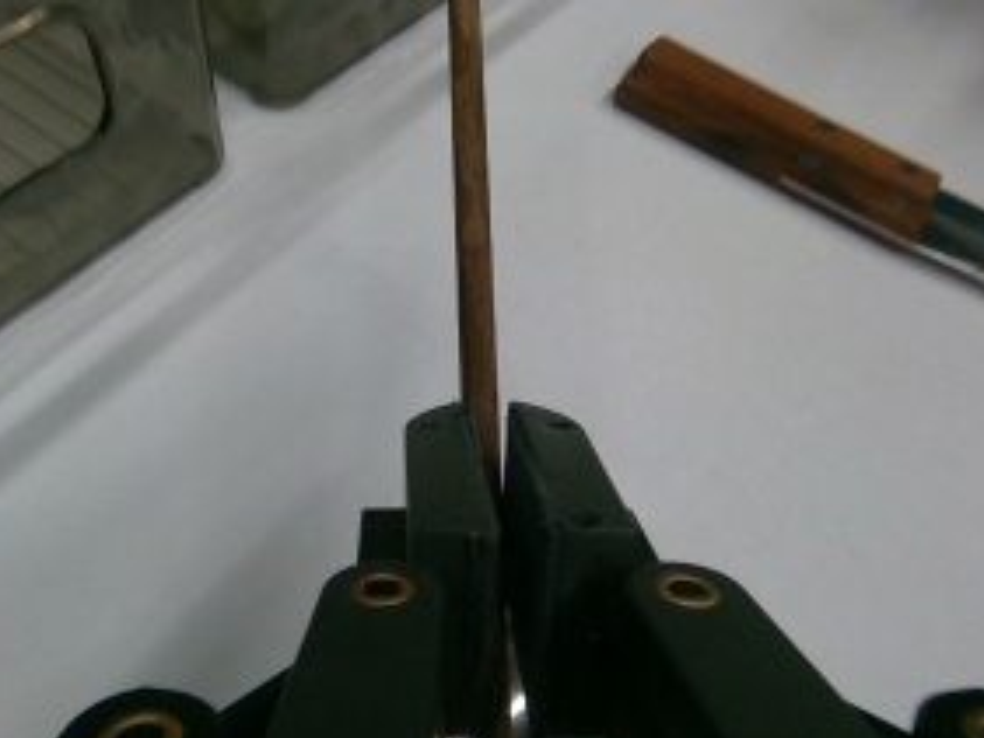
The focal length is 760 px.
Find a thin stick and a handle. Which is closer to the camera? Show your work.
Thin stick: at (474, 236), depth ≈ 11.9 cm
Handle: at (782, 145), depth ≈ 22.5 cm
Comparison: 11.9 < 22.5
Closer to the camera: thin stick
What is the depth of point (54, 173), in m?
0.165
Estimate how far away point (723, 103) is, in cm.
23.3
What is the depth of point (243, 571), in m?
0.157
